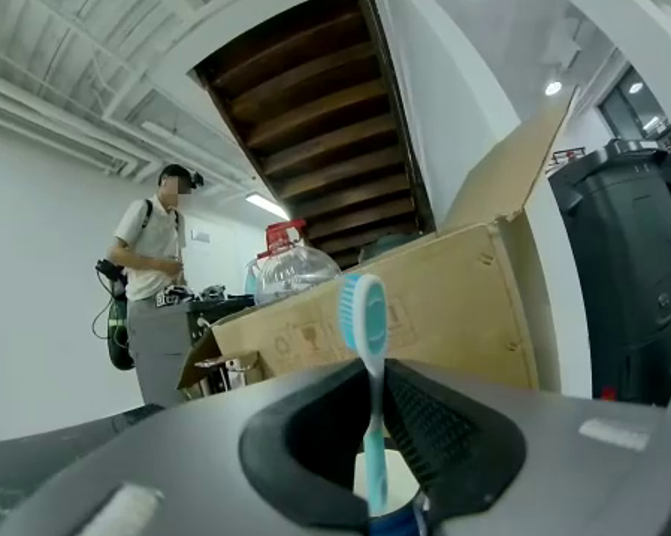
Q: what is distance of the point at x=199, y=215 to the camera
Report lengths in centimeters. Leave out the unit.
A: 252.0
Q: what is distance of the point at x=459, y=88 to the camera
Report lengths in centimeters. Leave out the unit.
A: 53.4
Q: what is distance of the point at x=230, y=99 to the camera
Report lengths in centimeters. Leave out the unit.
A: 140.6
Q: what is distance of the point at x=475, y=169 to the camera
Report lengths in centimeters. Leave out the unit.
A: 57.2
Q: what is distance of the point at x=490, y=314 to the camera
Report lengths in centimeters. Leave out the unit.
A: 23.3
